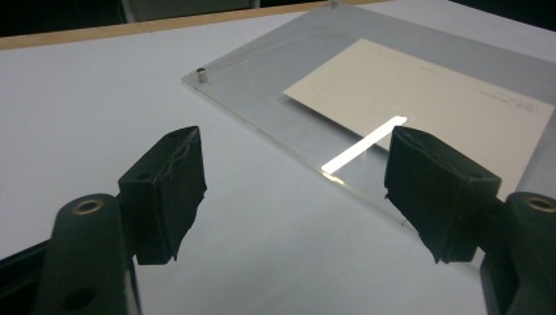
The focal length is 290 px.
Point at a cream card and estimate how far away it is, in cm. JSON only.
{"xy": [375, 84], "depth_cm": 29.9}
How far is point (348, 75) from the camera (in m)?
0.309
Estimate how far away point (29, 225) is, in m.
0.150
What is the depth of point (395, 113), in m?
0.260
